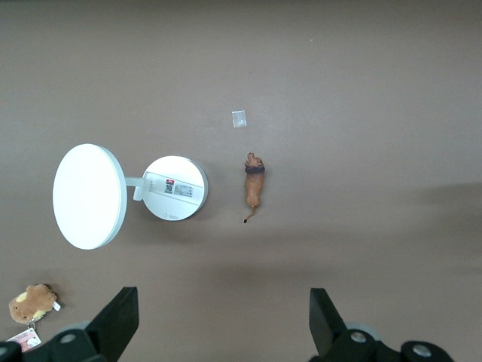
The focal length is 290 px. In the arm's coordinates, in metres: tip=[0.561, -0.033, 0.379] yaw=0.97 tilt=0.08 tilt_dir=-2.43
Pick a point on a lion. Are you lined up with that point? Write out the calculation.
Lion: at (254, 188)
Going straight down, the gripper lands at: (252, 206)
Gap right in the picture ~ 0.005 m
Gap up in the picture ~ 0.032 m
Picture right, in the arm's axes = (cos(yaw), sin(yaw)) = (cos(0.97), sin(0.97)) = (0.565, 0.825)
Picture up, in the arm's axes = (-sin(yaw), cos(yaw)) = (-0.825, 0.565)
Move = gap right * picture right + gap up * picture up = 0.005 * (0.565, 0.825) + 0.032 * (-0.825, 0.565) = (-0.024, 0.022) m
New position = tip + move = (0.561, -0.033) + (-0.024, 0.022) = (0.537, -0.011) m
Distance to move = sqrt((-0.024)**2 + 0.022**2) = 0.033 m
Lined up (within 0.02 m)? 0.033 >= 0.02, so no
